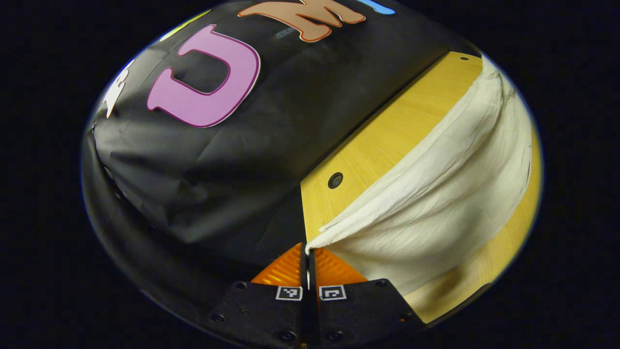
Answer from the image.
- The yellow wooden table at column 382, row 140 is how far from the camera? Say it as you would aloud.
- thirty-five centimetres
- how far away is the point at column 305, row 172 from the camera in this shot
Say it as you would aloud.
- fifty centimetres
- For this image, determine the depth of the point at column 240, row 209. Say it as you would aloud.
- forty-six centimetres
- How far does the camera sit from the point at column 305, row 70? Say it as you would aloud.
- twenty-nine centimetres
